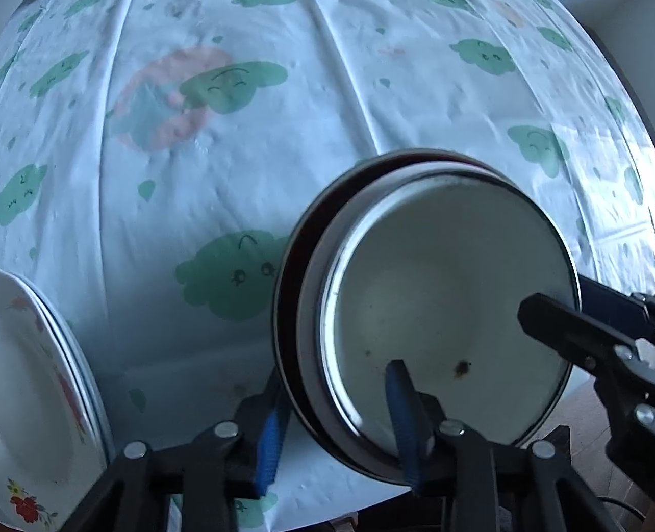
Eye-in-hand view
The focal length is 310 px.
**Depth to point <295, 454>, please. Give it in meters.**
0.141 m.

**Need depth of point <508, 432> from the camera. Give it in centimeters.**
10.4 cm.

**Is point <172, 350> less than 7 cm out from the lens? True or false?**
False.

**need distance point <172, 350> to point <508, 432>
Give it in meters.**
0.166 m.

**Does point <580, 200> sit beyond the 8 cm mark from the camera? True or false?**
True.

